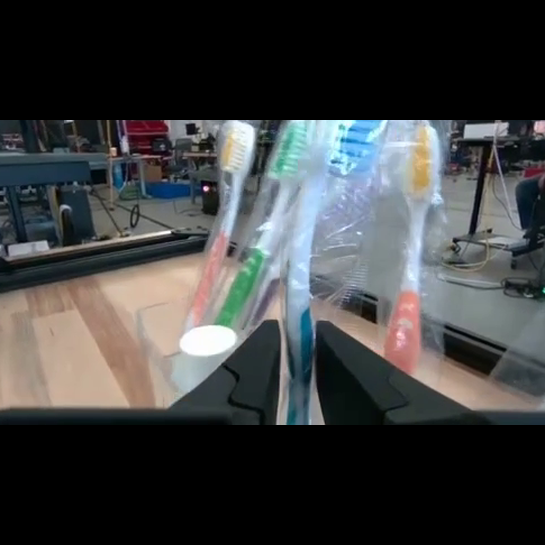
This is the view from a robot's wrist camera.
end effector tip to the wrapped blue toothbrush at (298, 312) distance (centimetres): 1.5
